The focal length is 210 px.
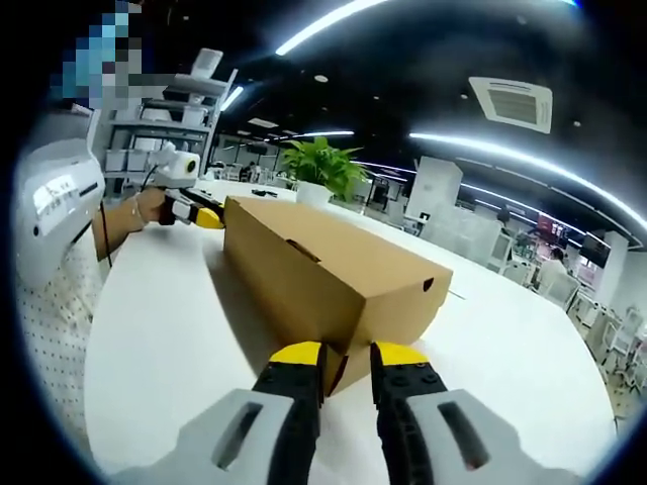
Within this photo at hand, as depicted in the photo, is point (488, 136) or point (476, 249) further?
point (488, 136)

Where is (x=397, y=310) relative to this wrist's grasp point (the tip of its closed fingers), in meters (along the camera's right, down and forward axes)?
(0.025, -0.014, 0.001)

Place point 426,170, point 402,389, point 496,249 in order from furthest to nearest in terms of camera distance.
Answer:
point 426,170
point 496,249
point 402,389

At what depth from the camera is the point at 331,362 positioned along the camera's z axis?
0.379 ft

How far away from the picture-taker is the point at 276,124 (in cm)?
497.5

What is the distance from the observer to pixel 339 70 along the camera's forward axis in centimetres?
230.7

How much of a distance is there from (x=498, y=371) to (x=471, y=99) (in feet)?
10.148

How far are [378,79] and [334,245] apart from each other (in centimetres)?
325.7

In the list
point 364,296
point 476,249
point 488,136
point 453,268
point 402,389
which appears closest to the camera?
point 402,389

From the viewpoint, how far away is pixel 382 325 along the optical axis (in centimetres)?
12.3

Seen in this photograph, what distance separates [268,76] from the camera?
2.677m

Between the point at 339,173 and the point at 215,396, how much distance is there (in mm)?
843

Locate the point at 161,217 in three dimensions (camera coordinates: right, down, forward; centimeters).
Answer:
(-32.3, -5.1, 27.6)

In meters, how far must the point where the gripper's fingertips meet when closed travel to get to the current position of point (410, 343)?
0.106

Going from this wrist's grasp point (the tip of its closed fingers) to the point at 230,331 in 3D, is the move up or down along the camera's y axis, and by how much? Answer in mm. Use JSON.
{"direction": "down", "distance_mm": 23}

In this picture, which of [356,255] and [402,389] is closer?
[402,389]

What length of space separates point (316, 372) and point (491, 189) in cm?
627.8

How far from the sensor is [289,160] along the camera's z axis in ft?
2.845

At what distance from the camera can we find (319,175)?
80.6 cm

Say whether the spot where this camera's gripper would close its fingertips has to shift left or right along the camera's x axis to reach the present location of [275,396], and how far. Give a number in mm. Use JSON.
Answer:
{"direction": "left", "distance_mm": 34}

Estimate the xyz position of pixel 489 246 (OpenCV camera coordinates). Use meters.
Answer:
(0.816, 0.000, 0.957)

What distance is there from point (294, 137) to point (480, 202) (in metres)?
5.517

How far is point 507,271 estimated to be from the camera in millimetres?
2072

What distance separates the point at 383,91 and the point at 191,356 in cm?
363.5

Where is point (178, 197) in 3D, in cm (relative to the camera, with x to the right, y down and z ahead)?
(-26.3, -7.9, 26.2)

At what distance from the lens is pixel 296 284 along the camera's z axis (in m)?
0.140

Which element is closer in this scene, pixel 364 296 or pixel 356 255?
pixel 364 296
